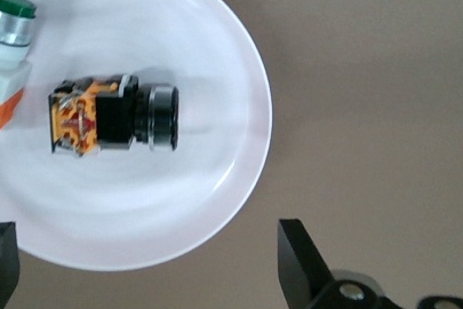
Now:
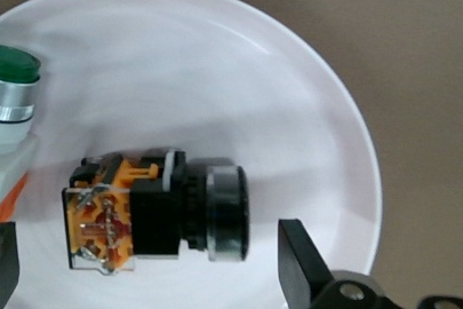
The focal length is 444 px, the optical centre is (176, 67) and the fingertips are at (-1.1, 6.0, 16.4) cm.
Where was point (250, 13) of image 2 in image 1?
out of view
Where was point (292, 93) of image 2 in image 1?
[217, 40]
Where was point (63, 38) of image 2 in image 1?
out of view
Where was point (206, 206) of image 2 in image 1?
[148, 111]
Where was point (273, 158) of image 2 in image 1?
[201, 87]
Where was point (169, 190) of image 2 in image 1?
[122, 96]
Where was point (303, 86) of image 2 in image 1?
[225, 36]
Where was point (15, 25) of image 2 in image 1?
out of view
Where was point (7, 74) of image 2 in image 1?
[13, 11]
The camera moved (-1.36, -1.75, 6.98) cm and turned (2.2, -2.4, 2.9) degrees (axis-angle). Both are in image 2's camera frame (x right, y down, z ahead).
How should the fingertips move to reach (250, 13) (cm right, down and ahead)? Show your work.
In image 1: out of view, so can't triangulate
Estimated depth ≈ 15.4 cm
Right of the camera = (x − centre x) × depth ÷ focal length = (250 − 176) × 15.4 ÷ 444 = 2.6 cm
Down from the camera = (y − centre y) × depth ÷ focal length = (13 − 67) × 15.4 ÷ 444 = -1.9 cm
From the fingertips = (right, down, depth) − fingertips = (2.6, -1.9, 15.4) − (-1.1, 6.0, 16.4) = (3.7, -7.9, -1.0) cm
If I closed now, would that point be between the fingertips? no
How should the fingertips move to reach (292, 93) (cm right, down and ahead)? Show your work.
In image 1: (217, 40)
Lens distortion: small
Without the rotation = (217, 40) rotated by (-2.2, 2.4, -2.9) degrees = (235, 54)
Parallax in x = 235 − 292 = -57 px
Pixels from centre = 235 − 176 = 59 px
Depth = (focal length × move right − pixels from centre × move ahead) ÷ parallax = (444 × (-1.36) − 59 × 6.98) ÷ (-57) = (-603.84 − 411.82) ÷ (-57) = -1015.66 ÷ (-57) = 17.8 cm
Right of the camera = (x − centre x) × depth ÷ focal length = (292 − 176) × 17.8 ÷ 444 = 4.7 cm
Down from the camera = (y − centre y) × depth ÷ focal length = (93 − 67) × 17.8 ÷ 444 = 1.0 cm
From the fingertips = (right, down, depth) − fingertips = (4.7, 1.0, 17.8) − (-1.1, 6.0, 16.4) = (5.8, -5.0, 1.4) cm
If I closed now, would that point be between the fingertips? no
